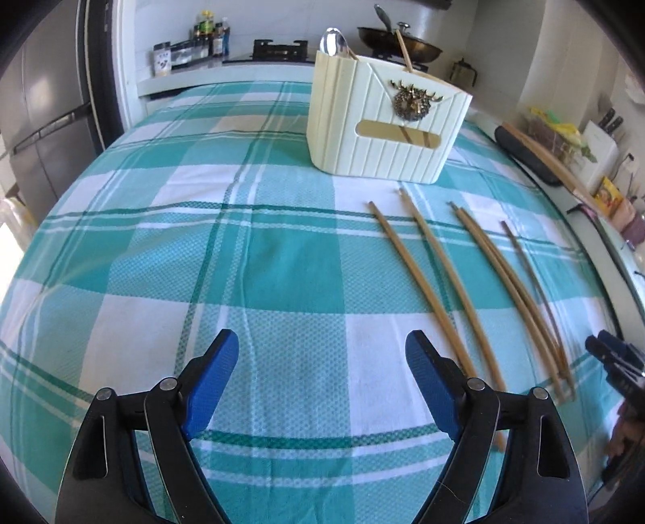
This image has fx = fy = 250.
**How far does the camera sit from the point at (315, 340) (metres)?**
0.141

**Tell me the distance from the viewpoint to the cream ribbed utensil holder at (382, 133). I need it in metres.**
0.213

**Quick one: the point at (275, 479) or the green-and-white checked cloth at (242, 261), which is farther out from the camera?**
green-and-white checked cloth at (242, 261)

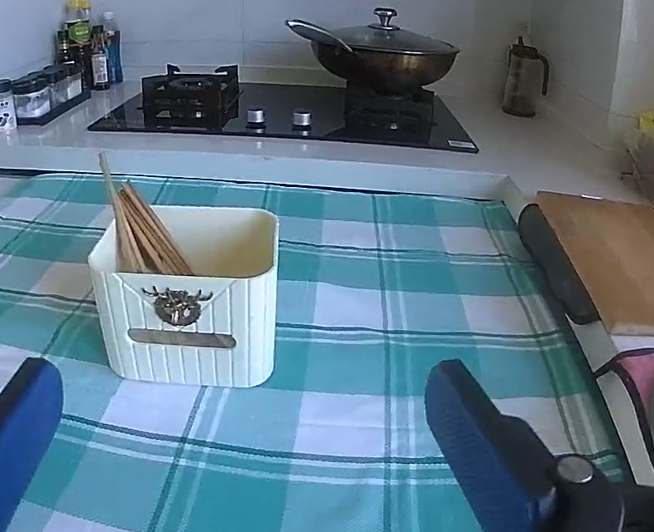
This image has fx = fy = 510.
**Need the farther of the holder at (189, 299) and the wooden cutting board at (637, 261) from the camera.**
wooden cutting board

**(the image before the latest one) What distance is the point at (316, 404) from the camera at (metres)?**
0.118

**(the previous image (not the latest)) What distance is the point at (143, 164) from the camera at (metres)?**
0.235

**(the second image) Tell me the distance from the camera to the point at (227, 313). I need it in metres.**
0.417

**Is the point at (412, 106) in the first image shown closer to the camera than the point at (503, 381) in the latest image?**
Yes

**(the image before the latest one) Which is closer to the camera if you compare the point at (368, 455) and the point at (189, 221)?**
point at (368, 455)

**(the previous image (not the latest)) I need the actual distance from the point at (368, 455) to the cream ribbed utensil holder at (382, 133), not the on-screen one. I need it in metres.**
0.258

